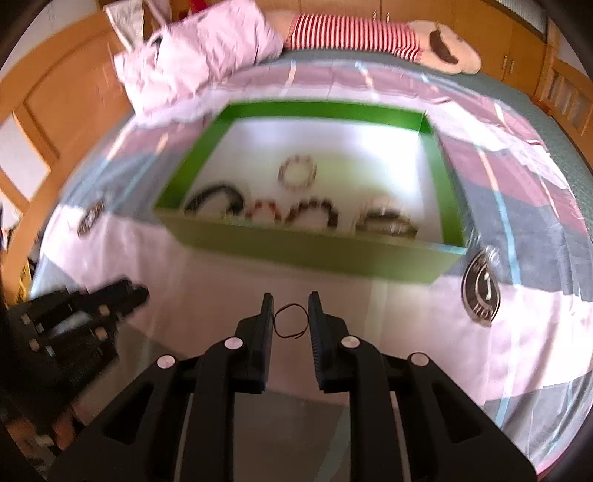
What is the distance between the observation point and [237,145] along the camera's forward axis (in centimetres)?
32.8

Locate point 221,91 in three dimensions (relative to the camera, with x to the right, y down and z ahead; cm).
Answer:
(-18.3, -39.0, 47.5)

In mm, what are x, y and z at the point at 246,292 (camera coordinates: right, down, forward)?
(-44, 49, 213)

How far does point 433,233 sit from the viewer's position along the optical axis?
0.655 ft

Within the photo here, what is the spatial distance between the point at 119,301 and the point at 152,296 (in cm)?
10.2

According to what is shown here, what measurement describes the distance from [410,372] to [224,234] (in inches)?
6.67

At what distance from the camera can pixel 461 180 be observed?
0.253 meters

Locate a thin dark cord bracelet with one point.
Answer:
[291,322]

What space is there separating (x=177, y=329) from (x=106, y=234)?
0.743 feet

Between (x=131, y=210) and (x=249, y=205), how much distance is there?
0.682 feet

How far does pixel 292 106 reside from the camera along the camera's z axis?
0.270 meters

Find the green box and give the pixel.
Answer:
(315,255)

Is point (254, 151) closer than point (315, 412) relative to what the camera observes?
No

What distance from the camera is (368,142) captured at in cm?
29.0

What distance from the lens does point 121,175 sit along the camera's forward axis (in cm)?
35.8

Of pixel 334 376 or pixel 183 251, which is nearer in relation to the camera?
pixel 334 376

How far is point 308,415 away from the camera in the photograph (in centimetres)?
15.0

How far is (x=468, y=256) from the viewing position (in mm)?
192

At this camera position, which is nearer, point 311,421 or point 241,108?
point 311,421
